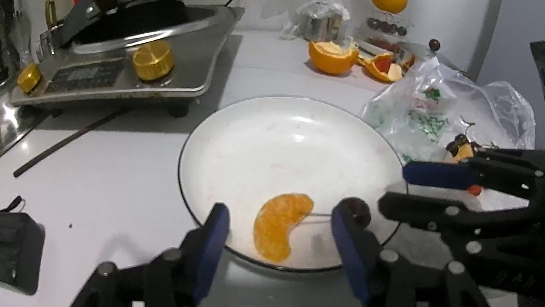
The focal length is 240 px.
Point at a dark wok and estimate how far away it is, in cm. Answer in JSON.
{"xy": [139, 22], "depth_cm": 27.3}
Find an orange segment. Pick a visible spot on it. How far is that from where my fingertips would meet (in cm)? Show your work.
Where the fingertips would meet: pixel (277, 211), depth ~ 13.1 cm
Orange segment: pixel (280, 228), depth ~ 14.7 cm
Forward = object depth - fingertip depth = 14.7 - 13.1 = 1.6 cm
Right of the fingertips ~ 0.2 cm
Down from the fingertips ~ 1.6 cm
Total distance = sqrt(forward**2 + right**2 + down**2) = sqrt(1.6**2 + 0.2**2 + 1.6**2) = 2.3 cm
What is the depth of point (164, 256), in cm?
7.2
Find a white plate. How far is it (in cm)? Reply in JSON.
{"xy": [292, 148], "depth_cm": 23.0}
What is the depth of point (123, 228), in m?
0.150
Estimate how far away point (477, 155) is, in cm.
13.0
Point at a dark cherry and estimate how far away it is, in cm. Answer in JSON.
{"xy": [359, 210], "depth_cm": 15.7}
